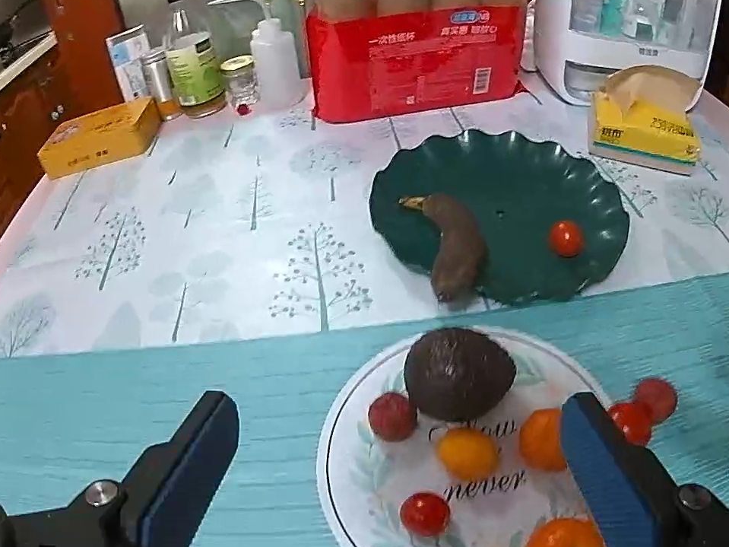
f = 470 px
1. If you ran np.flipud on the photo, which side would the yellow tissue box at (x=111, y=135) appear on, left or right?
left
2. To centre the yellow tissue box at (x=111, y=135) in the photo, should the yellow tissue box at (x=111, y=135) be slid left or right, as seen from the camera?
right
